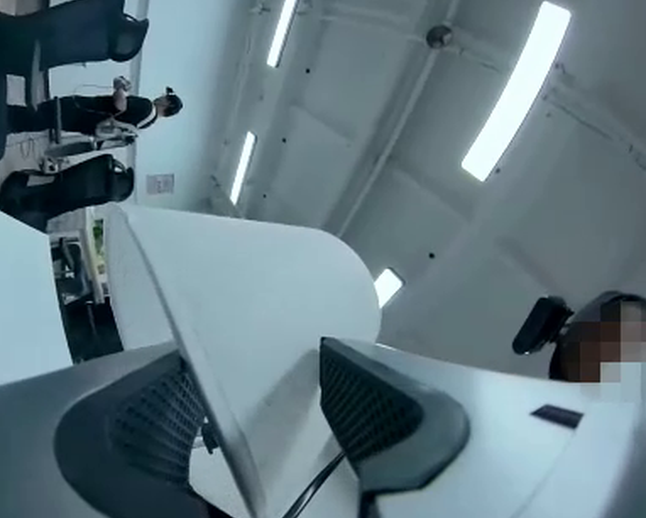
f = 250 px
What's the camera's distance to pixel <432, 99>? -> Around 91.8 in.
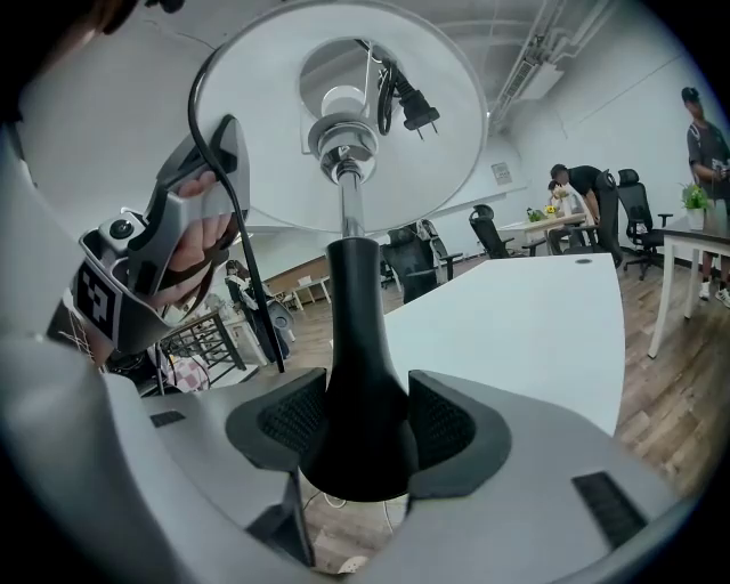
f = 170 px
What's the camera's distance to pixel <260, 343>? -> Around 91.3 in.
